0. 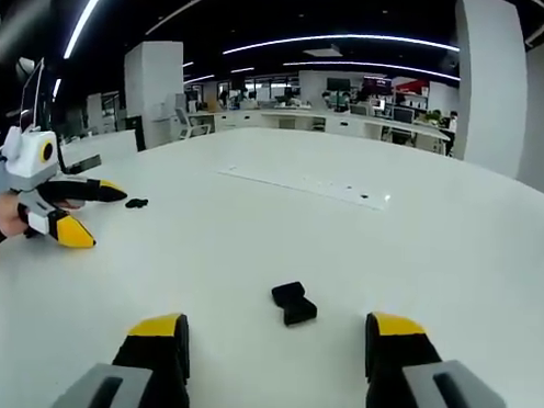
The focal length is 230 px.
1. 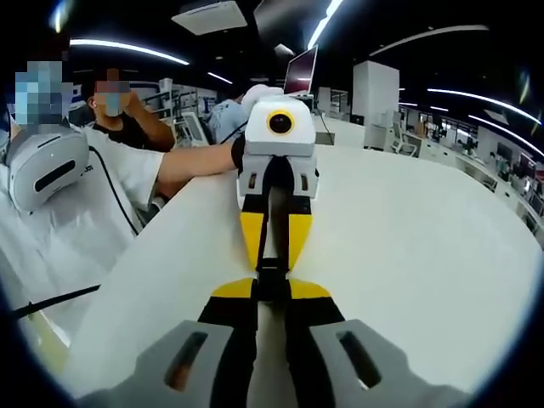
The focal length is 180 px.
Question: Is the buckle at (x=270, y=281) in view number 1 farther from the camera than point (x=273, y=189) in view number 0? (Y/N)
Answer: N

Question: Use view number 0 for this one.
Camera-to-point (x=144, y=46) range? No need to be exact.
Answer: about 310 cm

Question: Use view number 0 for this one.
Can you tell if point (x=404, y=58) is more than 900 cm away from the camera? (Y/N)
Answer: N

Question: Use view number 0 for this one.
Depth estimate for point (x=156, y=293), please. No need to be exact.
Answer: about 15 cm

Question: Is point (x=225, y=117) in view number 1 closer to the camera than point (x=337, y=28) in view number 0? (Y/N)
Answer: Y

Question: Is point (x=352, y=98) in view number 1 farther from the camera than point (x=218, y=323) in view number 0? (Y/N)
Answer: Y

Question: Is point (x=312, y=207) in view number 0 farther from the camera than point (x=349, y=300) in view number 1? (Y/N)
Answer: Y

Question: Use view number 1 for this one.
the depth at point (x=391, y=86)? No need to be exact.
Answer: about 285 cm

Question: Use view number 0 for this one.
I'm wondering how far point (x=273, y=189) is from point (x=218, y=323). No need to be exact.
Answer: about 21 cm

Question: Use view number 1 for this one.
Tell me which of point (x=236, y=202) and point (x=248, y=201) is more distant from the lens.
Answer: point (x=236, y=202)

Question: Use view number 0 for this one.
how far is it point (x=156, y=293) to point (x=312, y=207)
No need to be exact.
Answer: about 19 cm

